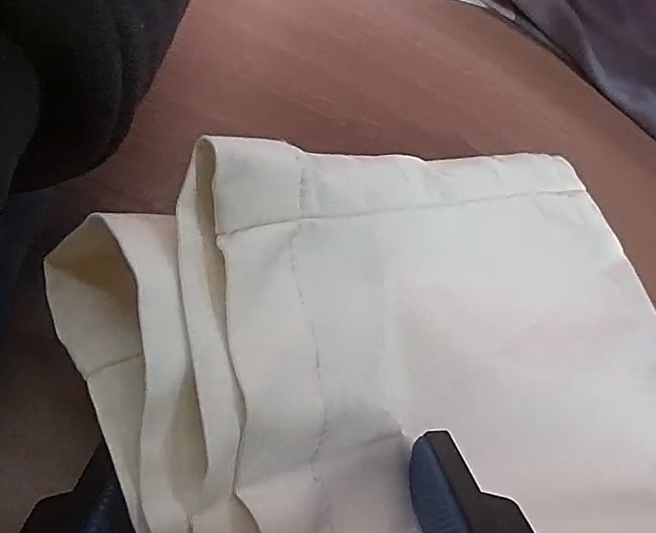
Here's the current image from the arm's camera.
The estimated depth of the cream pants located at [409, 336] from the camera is 14.2 centimetres.
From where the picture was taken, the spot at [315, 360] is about 11.9 centimetres away.
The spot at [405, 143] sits 23.9 centimetres from the camera.
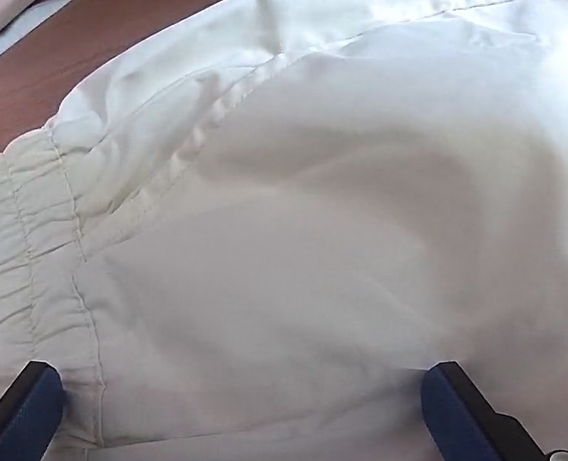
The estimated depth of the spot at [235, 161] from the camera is 13.3 centimetres.
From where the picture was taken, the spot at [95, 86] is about 14.7 centimetres away.
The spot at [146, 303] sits 12.1 centimetres from the camera.
